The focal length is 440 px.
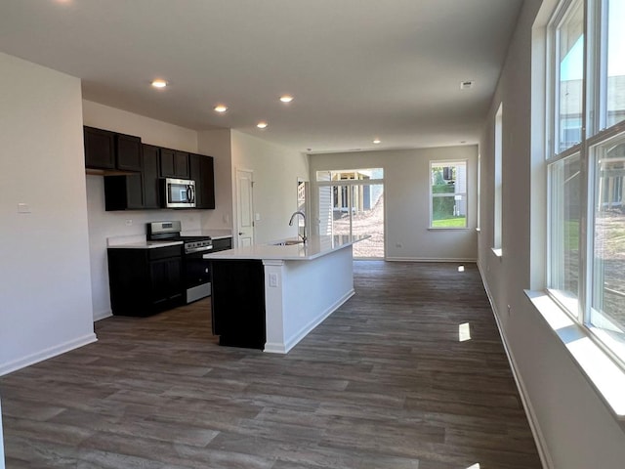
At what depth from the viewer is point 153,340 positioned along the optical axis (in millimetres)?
4504

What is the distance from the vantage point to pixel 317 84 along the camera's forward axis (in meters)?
4.88

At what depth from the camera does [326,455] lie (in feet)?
7.68

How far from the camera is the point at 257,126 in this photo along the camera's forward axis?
717 centimetres

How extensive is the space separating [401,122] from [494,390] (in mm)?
5001

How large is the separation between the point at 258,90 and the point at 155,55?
1435mm

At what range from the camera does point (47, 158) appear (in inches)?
161

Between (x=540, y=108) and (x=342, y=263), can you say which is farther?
(x=342, y=263)

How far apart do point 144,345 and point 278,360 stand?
1460mm

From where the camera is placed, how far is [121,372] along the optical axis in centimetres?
362

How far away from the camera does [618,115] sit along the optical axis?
1.43m

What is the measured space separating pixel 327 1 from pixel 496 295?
3697 millimetres

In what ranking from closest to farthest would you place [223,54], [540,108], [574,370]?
[574,370]
[540,108]
[223,54]

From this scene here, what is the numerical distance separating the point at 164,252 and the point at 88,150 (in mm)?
1564

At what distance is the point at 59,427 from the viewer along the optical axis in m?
2.71

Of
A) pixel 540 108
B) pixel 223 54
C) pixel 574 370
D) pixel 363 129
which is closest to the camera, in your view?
pixel 574 370

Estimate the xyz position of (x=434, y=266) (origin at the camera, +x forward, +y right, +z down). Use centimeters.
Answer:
(953, 264, 69)

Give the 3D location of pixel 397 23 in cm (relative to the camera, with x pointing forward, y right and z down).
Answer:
(333, 65, -160)

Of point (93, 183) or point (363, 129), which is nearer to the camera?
point (93, 183)

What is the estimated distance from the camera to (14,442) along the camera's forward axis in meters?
2.54

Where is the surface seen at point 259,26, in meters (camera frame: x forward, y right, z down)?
(3.34, -0.40, -1.58)

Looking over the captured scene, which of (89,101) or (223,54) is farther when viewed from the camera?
(89,101)

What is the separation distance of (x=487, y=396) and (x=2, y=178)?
13.7ft
